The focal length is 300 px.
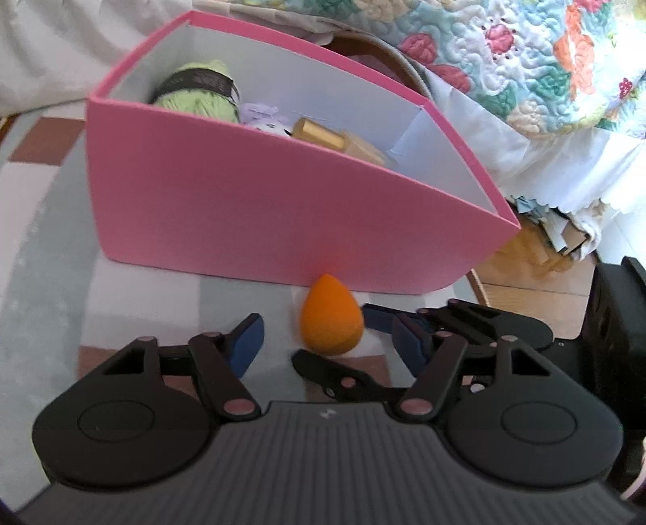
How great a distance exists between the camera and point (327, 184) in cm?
13.5

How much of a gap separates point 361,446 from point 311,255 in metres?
0.139

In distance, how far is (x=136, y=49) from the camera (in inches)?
4.32

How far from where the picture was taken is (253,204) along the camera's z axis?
0.138 m

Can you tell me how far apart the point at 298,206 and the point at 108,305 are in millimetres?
123

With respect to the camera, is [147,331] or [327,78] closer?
[147,331]

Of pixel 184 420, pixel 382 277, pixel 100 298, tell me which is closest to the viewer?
pixel 184 420

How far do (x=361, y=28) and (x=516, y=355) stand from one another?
1.184 ft

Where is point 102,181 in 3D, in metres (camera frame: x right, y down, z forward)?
(-0.100, -0.031, 0.107)

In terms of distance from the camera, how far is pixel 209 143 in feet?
0.348

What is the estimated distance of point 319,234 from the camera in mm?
165

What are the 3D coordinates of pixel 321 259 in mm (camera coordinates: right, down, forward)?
(-2, 6, 187)

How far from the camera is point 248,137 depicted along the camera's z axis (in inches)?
4.25

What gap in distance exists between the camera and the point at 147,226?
136 mm

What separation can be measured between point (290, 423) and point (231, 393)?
18 mm

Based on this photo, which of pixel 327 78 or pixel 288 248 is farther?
pixel 327 78

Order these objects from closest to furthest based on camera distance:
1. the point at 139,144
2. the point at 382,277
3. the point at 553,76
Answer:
the point at 139,144 → the point at 382,277 → the point at 553,76

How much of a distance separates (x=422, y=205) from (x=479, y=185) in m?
0.125

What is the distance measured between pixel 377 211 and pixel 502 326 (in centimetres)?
10.8

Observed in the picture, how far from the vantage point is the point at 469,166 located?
0.254m

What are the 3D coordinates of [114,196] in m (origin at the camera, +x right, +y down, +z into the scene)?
(-0.099, -0.025, 0.116)

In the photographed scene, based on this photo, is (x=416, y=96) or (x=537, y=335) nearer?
(x=537, y=335)

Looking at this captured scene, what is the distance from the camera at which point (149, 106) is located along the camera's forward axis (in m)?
0.088
